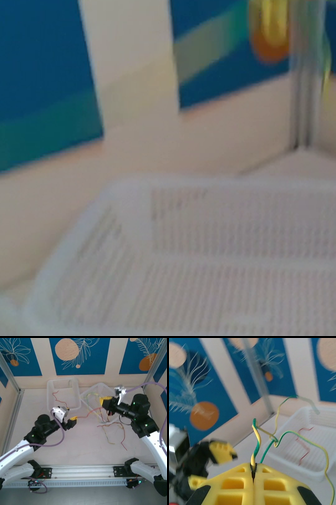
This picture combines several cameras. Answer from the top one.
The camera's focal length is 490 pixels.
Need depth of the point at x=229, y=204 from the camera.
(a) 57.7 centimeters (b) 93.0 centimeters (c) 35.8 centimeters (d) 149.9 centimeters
(a) 57.7 centimeters
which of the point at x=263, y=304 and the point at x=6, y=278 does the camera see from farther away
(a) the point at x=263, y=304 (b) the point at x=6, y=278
(b) the point at x=6, y=278
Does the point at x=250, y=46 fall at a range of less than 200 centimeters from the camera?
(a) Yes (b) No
(a) Yes
